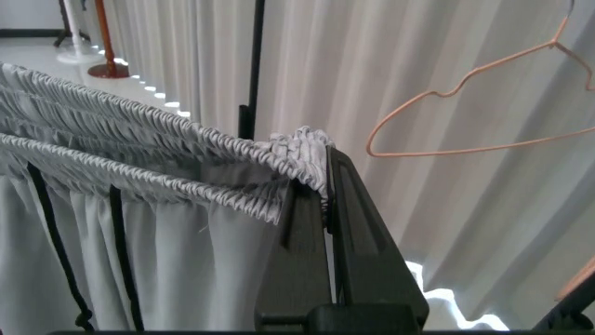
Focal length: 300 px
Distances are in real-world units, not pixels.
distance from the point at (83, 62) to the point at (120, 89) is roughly 35.2 inches
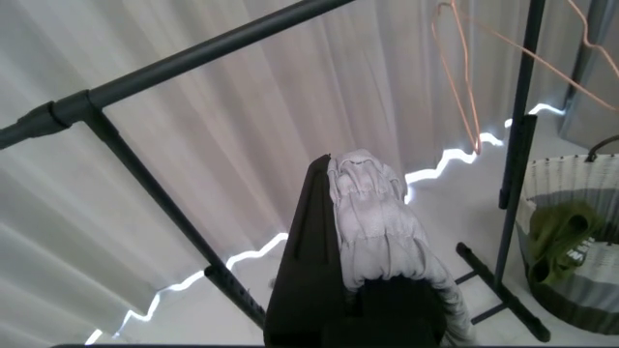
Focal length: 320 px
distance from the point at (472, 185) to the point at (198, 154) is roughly 49.3 inches
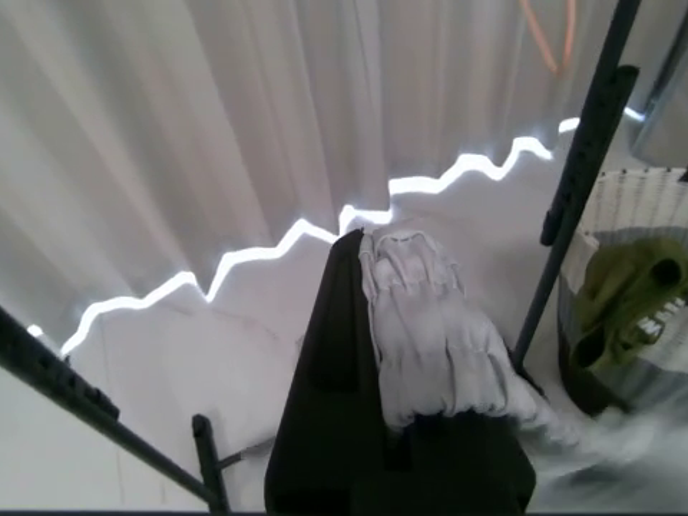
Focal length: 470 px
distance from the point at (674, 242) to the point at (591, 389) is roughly 16.5 inches
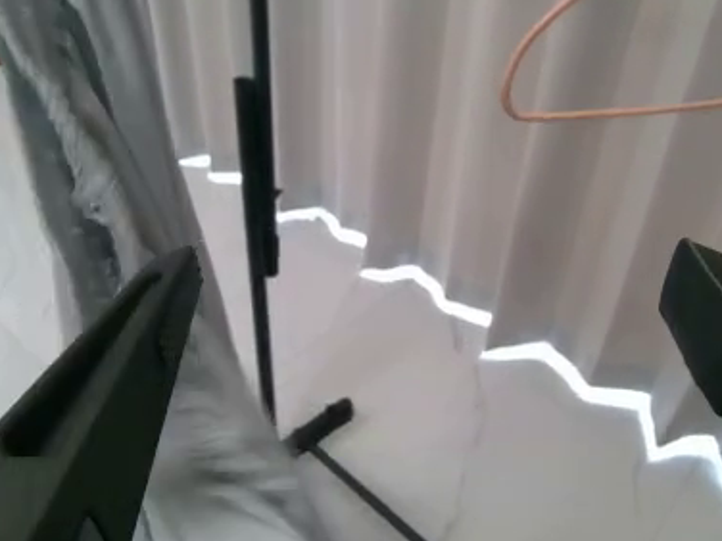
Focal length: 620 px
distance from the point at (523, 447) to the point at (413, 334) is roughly 15.6 inches
